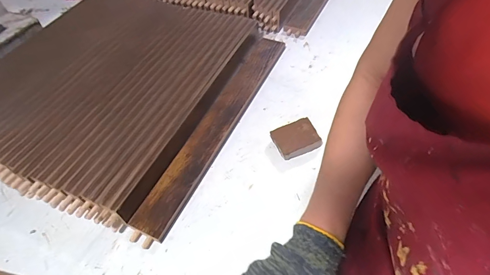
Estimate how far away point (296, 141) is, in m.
0.489
